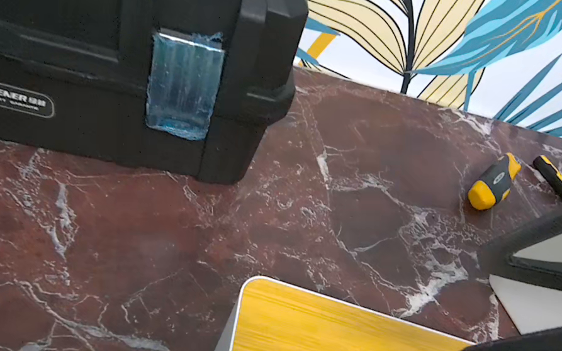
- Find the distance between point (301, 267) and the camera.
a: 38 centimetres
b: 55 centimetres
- a
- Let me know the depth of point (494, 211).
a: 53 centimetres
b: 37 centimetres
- a
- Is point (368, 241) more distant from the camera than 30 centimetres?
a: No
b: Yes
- b
